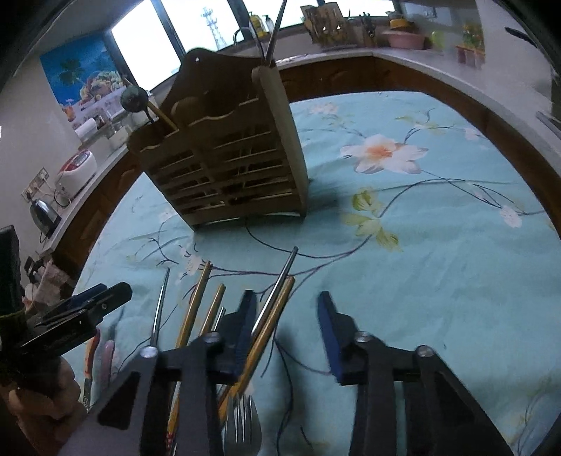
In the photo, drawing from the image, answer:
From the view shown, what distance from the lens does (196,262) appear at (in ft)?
0.676

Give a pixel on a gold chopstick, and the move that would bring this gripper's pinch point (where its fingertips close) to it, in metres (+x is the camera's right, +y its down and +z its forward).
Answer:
[283,297], offset (-0.002, 0.006, 0.027)

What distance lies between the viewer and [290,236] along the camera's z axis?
192 millimetres

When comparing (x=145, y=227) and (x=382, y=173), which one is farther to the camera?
(x=145, y=227)

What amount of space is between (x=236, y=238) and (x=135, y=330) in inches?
5.99

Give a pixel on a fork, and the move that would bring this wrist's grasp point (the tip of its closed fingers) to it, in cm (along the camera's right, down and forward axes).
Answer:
[242, 417], offset (-3.0, 8.3, -2.3)

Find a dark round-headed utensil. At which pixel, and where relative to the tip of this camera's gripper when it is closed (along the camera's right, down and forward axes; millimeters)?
(135, 98), offset (-157, -183, 17)

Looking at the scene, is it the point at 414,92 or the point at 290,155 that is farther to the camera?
the point at 414,92

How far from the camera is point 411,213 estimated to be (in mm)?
166

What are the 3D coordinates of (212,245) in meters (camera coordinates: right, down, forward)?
(-0.075, 0.006, 0.214)

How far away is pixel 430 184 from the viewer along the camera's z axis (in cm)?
17.9

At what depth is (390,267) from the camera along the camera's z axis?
146 millimetres

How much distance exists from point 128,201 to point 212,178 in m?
0.378

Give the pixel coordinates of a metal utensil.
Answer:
[275, 31]

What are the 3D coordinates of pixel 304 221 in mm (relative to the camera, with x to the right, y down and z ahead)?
(18, -16, 198)

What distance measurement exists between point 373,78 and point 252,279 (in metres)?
1.380

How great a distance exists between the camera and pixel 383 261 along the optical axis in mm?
151

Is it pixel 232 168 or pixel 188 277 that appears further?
pixel 188 277

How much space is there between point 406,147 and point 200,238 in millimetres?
273

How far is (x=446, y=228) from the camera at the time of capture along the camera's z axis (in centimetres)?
14.6

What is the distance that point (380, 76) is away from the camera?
0.865 meters
